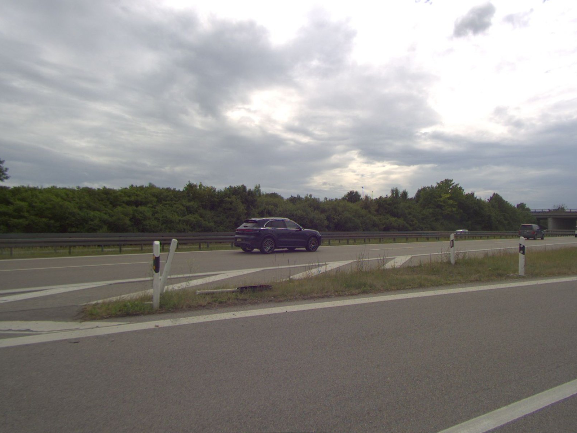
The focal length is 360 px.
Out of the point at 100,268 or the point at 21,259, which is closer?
the point at 100,268

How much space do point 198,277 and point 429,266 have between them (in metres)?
6.72

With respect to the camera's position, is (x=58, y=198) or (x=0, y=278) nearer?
(x=0, y=278)

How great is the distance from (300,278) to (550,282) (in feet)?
20.1

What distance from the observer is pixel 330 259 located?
510 inches

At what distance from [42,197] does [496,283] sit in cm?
3517

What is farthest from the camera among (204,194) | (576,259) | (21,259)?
(204,194)

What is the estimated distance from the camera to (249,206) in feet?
146

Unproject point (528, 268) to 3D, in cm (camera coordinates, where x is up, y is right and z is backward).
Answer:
(-153, 738, -1074)

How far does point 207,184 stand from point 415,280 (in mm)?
40845

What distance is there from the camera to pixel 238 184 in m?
46.6

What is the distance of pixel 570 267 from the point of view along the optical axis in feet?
35.9

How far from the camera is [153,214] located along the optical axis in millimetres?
36482

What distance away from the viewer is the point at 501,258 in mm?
12807

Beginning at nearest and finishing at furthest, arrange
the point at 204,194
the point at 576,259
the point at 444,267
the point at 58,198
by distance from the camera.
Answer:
the point at 444,267, the point at 576,259, the point at 58,198, the point at 204,194

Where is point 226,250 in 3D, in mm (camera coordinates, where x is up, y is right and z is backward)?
(-1413, -2723, -15571)

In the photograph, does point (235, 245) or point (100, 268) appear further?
point (235, 245)

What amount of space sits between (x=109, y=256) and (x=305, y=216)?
3623 cm

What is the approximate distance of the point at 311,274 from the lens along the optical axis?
854 cm

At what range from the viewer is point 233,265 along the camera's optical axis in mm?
11039

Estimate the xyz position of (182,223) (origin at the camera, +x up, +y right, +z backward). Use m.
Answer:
(-0.70, -10.95, -36.96)

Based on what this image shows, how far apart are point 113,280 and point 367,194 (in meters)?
63.1

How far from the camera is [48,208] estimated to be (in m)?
31.0
